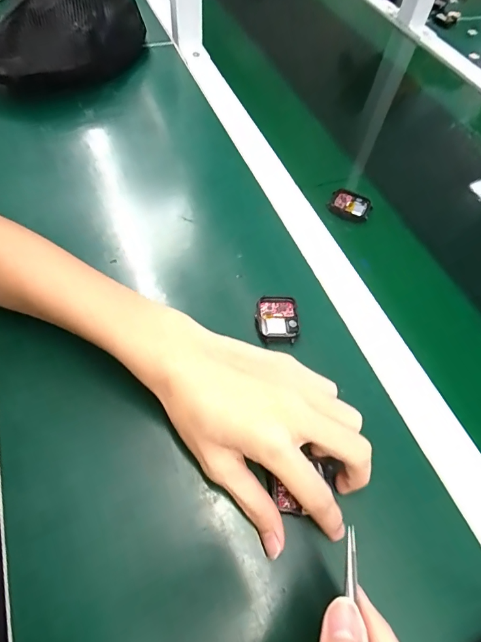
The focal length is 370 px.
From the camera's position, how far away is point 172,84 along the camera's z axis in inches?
21.03

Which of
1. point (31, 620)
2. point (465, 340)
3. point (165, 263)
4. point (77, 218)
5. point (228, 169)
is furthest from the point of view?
point (465, 340)

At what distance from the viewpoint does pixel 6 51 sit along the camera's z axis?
46.8cm

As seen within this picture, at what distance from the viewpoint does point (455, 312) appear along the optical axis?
0.968m

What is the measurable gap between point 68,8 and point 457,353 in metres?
1.018

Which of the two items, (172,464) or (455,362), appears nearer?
(172,464)

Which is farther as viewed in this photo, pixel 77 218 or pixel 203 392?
pixel 77 218

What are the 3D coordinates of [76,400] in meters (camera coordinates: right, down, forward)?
(-0.127, 0.061, 0.289)

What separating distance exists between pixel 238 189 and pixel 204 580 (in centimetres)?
55.3

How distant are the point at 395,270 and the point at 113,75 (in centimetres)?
84.4

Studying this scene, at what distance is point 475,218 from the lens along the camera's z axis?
1229 millimetres

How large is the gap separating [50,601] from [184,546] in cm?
8.7

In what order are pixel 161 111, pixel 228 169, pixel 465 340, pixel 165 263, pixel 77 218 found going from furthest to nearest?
pixel 465 340
pixel 165 263
pixel 228 169
pixel 161 111
pixel 77 218

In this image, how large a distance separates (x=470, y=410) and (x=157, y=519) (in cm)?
88.0

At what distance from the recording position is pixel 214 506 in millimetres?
262

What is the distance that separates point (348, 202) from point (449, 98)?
1.143 m

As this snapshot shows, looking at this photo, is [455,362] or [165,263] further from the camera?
[455,362]

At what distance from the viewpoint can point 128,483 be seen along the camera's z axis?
0.270m

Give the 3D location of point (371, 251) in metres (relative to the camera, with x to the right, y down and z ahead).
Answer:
(0.375, -0.199, 1.066)

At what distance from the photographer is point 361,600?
0.602 feet

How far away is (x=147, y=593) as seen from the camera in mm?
247

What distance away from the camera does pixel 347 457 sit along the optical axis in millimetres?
231

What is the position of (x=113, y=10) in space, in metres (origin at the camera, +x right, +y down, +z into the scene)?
(-0.181, -0.442, 0.532)
